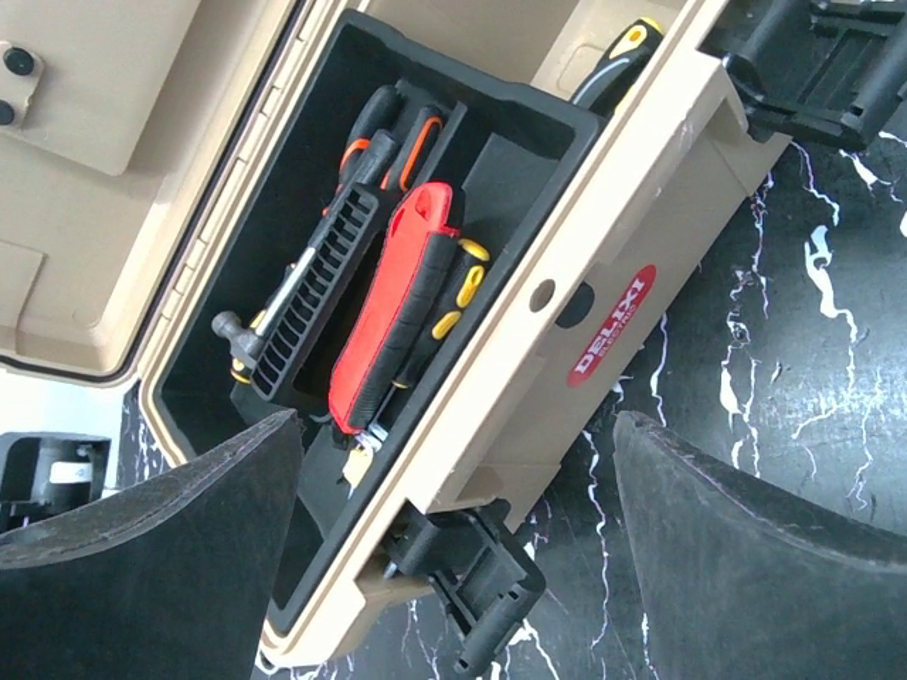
Given the fingertips' 14 cm straight-line range, does the black latch at [828, 60] lie in range?
No.

Is the toolbox at [124, 201] right or left of the gripper's fingertips from this viewpoint?
Left.

If we drive the gripper forward 60 cm, do the fingertips go past the point where they'd be even with the toolbox at [124, 201]?
Yes.

